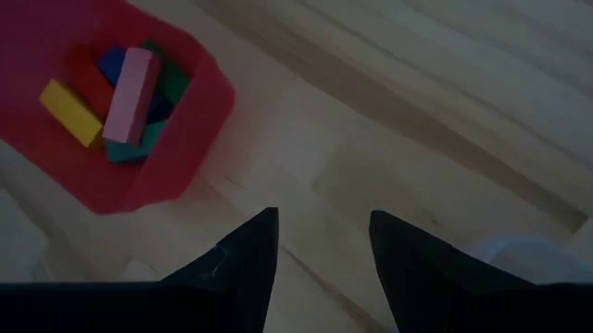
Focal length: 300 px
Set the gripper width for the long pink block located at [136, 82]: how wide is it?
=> Approx. 2.7 cm
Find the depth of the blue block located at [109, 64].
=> Approx. 25.6 cm
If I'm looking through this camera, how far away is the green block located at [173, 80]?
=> Approx. 24.1 cm
